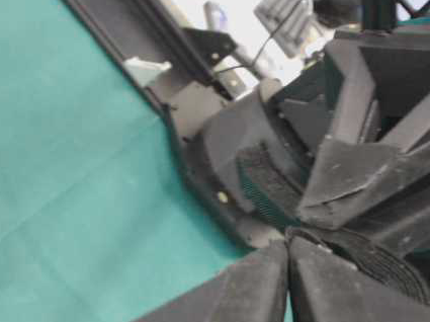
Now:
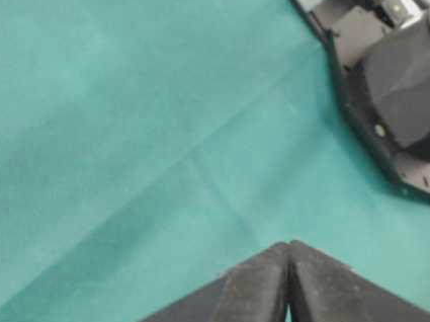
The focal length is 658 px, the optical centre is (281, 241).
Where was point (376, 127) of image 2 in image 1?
[219, 194]
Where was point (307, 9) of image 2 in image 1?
[142, 85]
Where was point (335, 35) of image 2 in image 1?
[172, 109]
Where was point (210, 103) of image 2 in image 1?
[41, 178]
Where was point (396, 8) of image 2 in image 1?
[233, 83]
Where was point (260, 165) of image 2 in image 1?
[97, 237]
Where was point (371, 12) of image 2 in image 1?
[210, 87]
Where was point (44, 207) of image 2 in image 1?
out of view
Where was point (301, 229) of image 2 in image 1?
[143, 298]
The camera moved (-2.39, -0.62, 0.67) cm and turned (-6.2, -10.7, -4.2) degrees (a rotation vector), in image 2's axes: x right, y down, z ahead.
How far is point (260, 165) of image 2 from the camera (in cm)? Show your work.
Match in image 1: (97, 237)
Lens distortion: small
Corrected for the turn = (97, 237) rotated by (6.2, 10.7, 4.2) degrees = (227, 158)
Shift in x = 227 - 260 = -33 px
Pixels from centre = 227 - 281 = -54 px
Depth = (focal length * move right - pixels from centre * move ahead) / shift = (658 * (-2.39) - (-54) * 0.67) / (-33) = (-1572.62 - (-36.18)) / (-33) = -1536.44 / (-33) = 46.6 cm
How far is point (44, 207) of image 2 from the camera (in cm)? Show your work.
Match in image 1: out of view, so can't triangulate
Depth ≈ 32.0 cm
